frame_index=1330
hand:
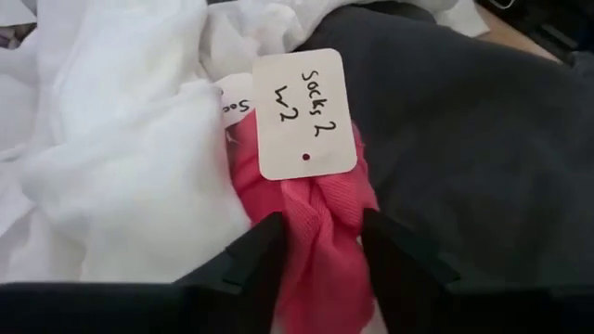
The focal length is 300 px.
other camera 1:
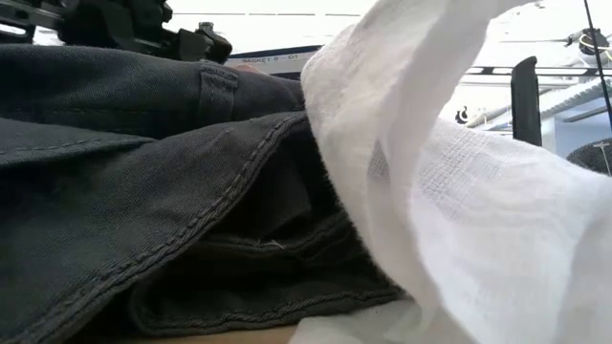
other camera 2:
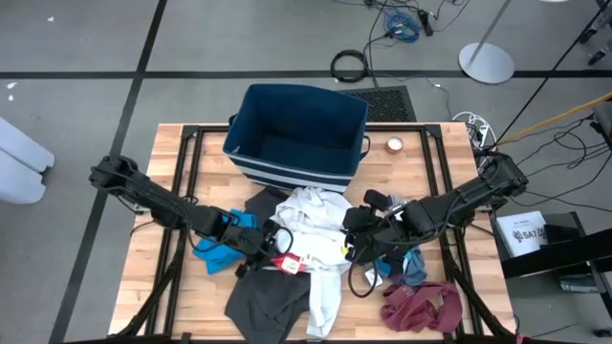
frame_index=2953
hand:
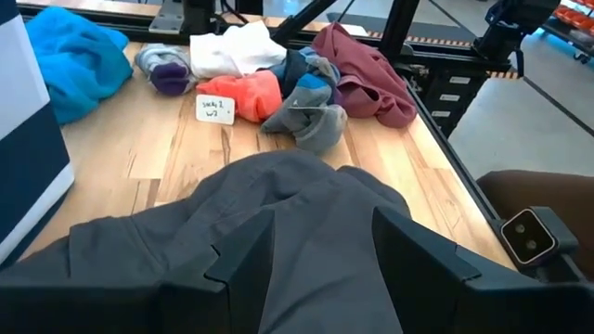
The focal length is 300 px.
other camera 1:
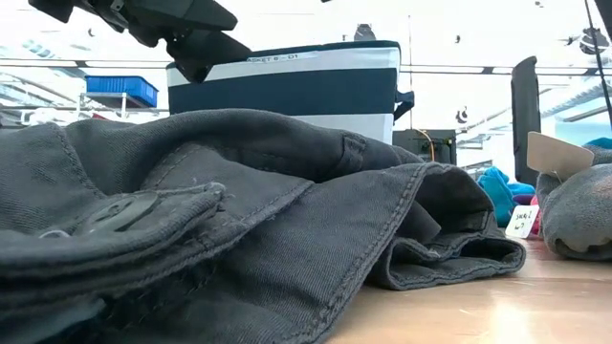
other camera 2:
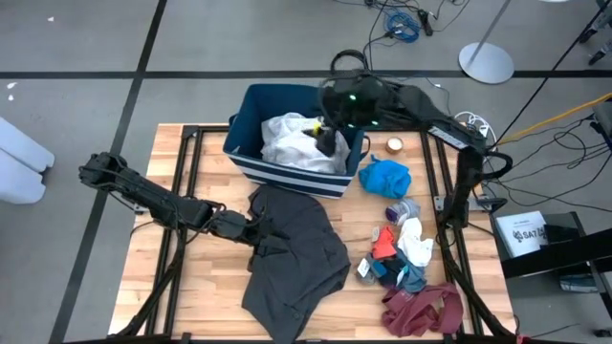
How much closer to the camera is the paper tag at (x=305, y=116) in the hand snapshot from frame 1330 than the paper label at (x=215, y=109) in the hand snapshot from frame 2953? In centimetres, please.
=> 28.5 cm
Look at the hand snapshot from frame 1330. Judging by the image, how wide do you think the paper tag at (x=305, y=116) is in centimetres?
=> about 3.3 cm
